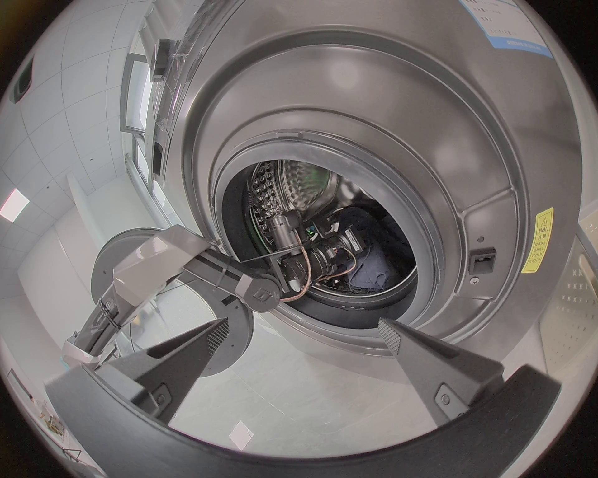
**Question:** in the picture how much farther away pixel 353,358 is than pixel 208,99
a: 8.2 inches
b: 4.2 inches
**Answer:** a

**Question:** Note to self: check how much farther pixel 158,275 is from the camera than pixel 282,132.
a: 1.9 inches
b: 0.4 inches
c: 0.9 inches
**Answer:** a

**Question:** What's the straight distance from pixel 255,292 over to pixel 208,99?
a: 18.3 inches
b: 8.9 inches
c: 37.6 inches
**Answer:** b

